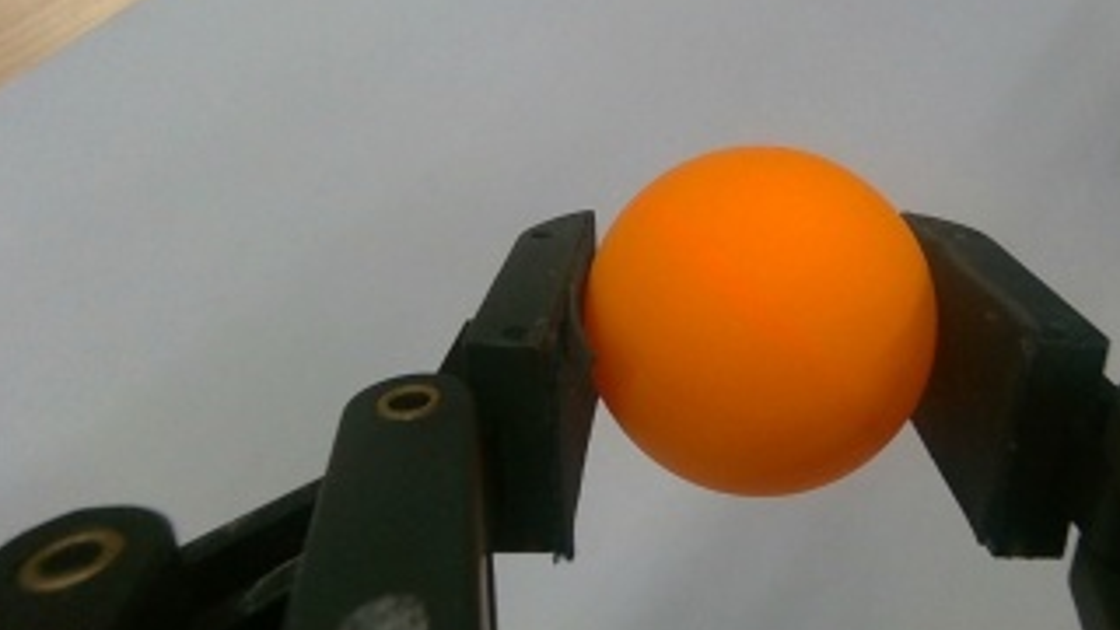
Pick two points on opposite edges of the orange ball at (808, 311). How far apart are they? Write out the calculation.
Physical size ≈ 3.9 cm
Edge pixels: (597, 351), (931, 288)
Size in the image = √((931 − 597)² + (351 − 288)²) = 340 px
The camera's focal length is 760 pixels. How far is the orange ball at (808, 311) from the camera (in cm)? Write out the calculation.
Distance = focal length × physical size / size in the image = 760 × 3.9 / 340 = 8.7 cm
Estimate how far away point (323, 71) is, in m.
0.273
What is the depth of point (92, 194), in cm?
24.3
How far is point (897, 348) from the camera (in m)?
0.084
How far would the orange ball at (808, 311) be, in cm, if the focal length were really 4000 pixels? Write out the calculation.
Distance = focal length × physical size / size in the image = 4000 × 3.9 / 340 = 45.9 cm
